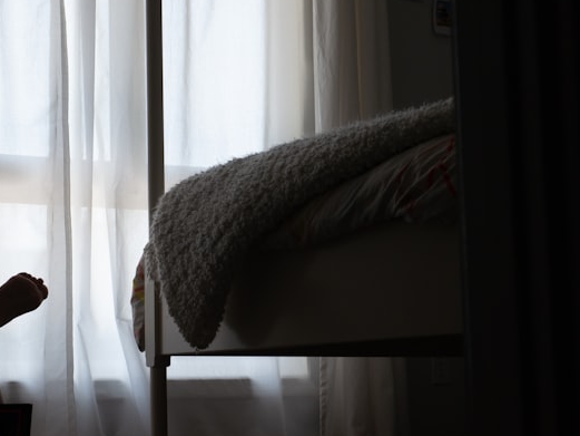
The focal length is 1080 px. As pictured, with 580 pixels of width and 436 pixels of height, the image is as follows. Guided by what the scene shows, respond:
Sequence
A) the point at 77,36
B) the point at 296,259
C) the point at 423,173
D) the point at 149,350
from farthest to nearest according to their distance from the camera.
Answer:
the point at 77,36 > the point at 149,350 > the point at 296,259 > the point at 423,173

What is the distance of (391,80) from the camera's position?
9.91 ft

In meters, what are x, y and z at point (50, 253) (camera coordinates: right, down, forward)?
(-0.55, 0.08, 2.43)

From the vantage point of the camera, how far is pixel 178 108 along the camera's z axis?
2.69 meters

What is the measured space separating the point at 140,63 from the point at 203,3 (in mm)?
269

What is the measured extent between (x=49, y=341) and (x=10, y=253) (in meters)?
0.22

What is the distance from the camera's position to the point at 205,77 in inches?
108

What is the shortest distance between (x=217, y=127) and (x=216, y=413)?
72 centimetres

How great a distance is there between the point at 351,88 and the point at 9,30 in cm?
93

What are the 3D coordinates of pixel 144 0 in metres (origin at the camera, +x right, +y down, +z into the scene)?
(-0.36, -0.54, 2.63)

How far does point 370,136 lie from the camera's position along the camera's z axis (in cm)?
135

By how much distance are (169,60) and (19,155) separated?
473 millimetres

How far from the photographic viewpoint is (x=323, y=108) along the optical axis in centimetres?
285

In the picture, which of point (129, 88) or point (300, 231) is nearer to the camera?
point (300, 231)

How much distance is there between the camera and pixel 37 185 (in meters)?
2.46

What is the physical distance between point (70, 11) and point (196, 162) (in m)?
0.49

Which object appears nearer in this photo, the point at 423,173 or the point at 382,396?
the point at 423,173

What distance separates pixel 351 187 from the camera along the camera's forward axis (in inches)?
53.3

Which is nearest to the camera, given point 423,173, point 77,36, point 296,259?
point 423,173

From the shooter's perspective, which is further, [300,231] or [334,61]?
[334,61]

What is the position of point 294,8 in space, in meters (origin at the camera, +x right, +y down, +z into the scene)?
(0.01, -0.57, 2.91)

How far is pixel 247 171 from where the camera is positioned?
1.53 meters

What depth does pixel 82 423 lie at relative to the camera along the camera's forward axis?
2420 mm
